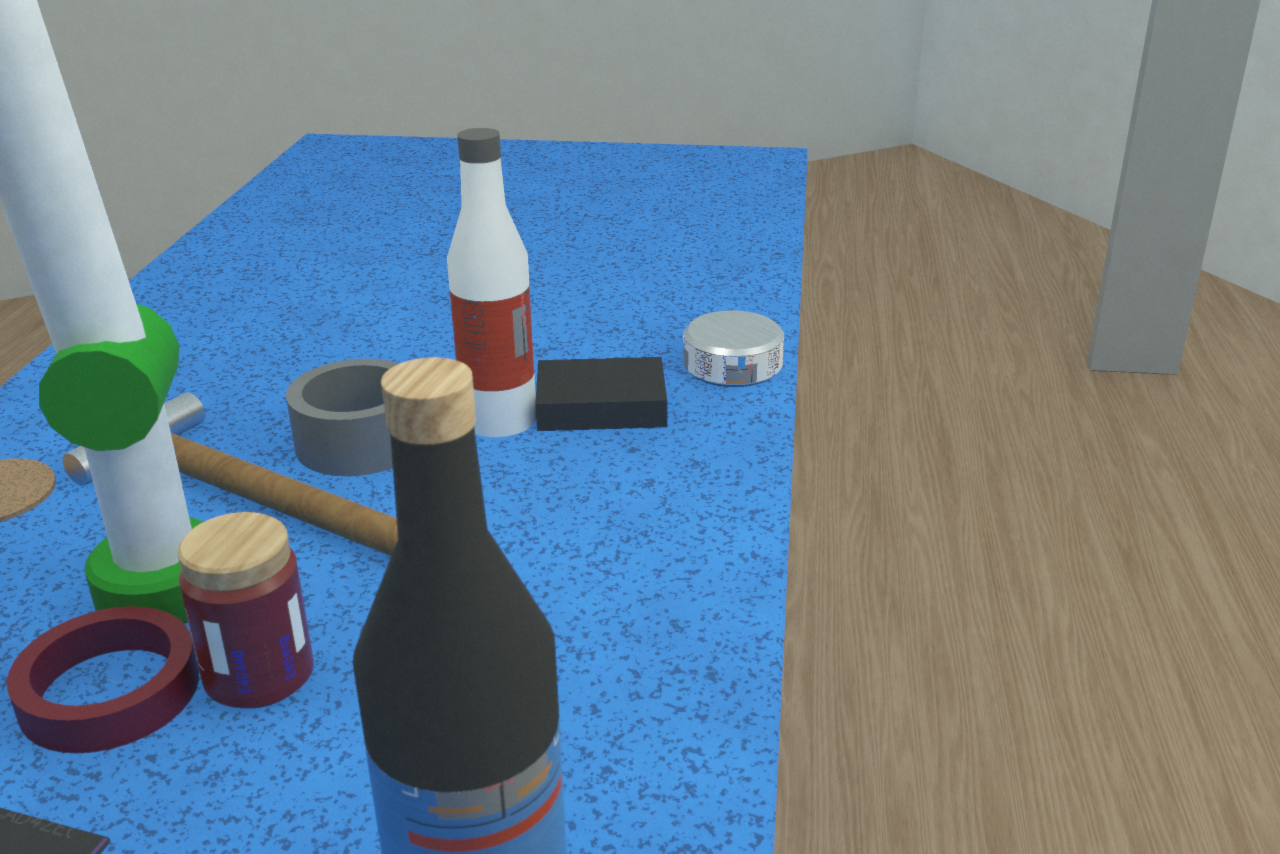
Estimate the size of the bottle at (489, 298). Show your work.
Physical size ≈ 23.5 cm
Endpoints: (478, 128), (499, 436)
Apparent size = √((499 − 478)² + (436 − 128)²) = 309 px
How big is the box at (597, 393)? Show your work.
Physical size ≈ 10.1 cm
Endpoints: (536, 395), (665, 392)
Apparent size = √((665 − 536)² + (395 − 392)²) = 129 px
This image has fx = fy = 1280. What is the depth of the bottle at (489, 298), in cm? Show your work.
Distance = focal length × physical size ÷ apparent size = 1280 × 23.5 ÷ 309 = 97.3 cm
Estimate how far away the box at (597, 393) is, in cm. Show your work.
Distance = focal length × physical size ÷ apparent size = 1280 × 10.1 ÷ 129 = 100.2 cm
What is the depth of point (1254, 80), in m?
2.910
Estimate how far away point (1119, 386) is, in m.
2.632
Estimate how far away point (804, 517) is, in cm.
222.0
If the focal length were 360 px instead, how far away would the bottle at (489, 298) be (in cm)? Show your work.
Distance = focal length × physical size ÷ apparent size = 360 × 23.5 ÷ 309 = 27.4 cm
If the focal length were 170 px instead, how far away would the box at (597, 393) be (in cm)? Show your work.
Distance = focal length × physical size ÷ apparent size = 170 × 10.1 ÷ 129 = 13.3 cm
